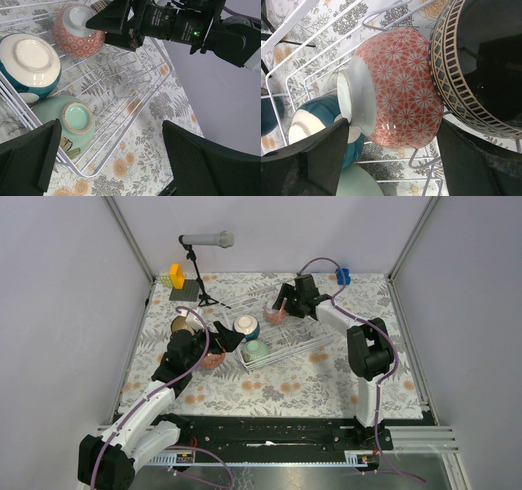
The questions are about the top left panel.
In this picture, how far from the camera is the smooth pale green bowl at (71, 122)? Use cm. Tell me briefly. It's about 26.8 centimetres away.
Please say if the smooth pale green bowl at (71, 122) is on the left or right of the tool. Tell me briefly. Left, as far as I can tell.
